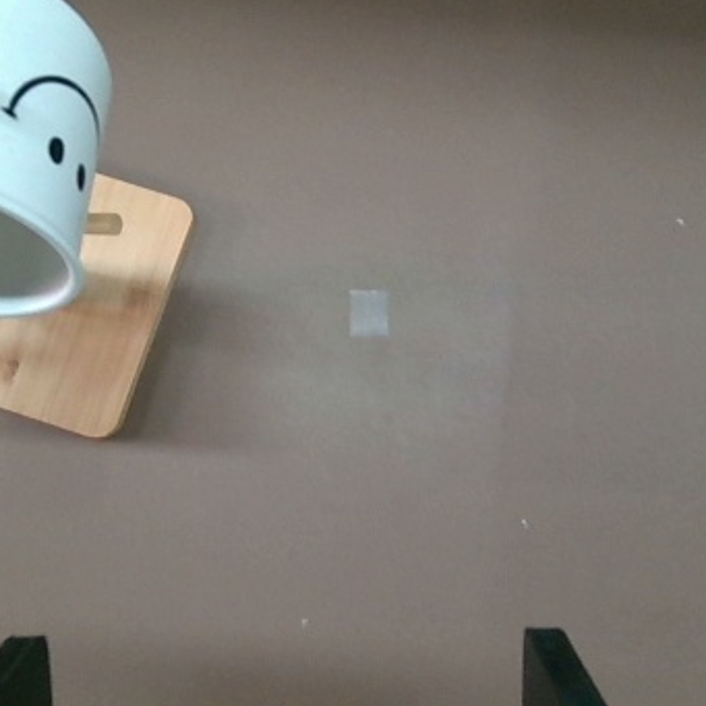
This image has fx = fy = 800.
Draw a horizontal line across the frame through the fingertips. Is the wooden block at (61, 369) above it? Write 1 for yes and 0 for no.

1

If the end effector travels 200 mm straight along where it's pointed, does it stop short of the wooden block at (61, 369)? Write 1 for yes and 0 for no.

1

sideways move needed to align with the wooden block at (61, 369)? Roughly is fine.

16 cm left

